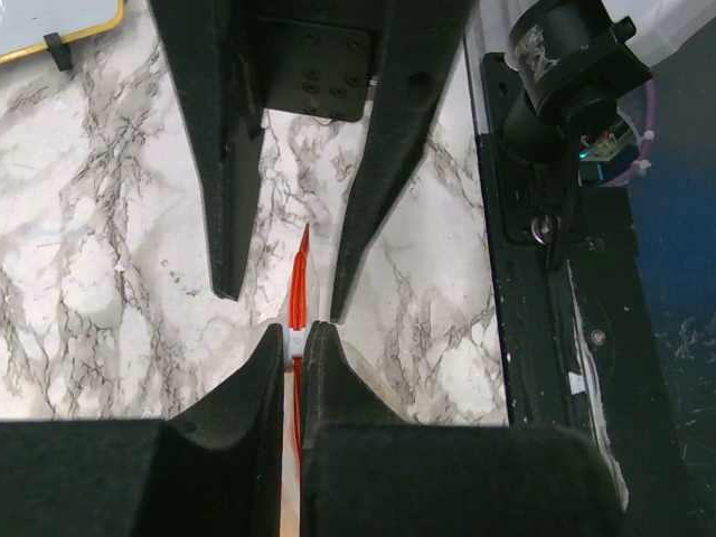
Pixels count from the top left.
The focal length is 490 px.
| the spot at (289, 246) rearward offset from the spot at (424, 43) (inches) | 11 |
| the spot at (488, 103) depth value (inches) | 18 |
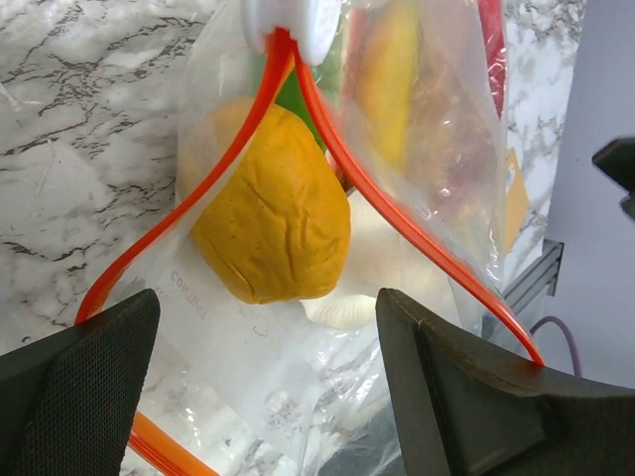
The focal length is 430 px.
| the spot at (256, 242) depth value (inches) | 6 |
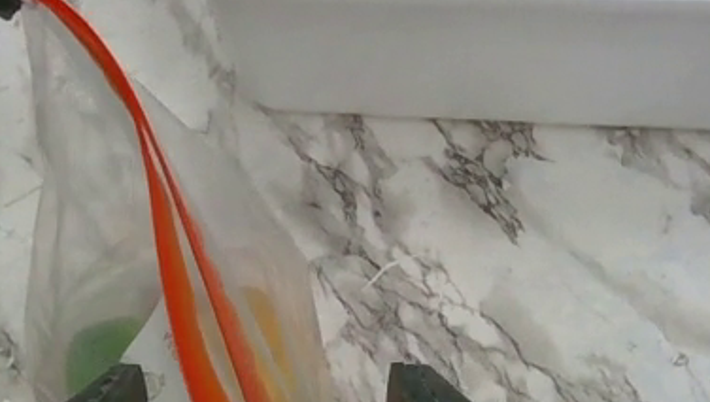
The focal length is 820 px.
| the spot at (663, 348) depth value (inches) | 17 |
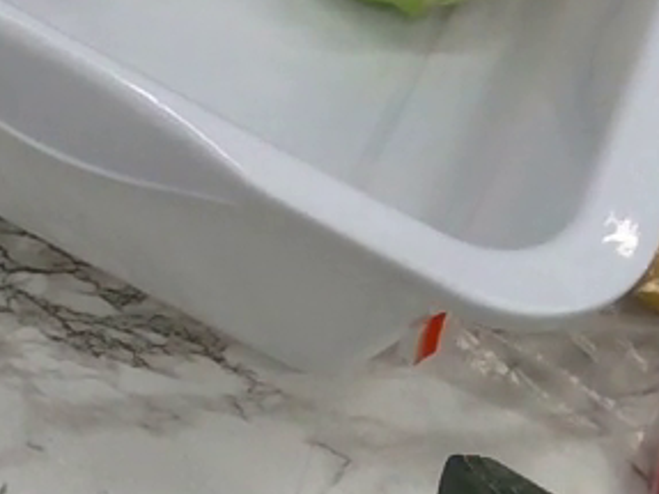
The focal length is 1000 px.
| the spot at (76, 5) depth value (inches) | 17 |
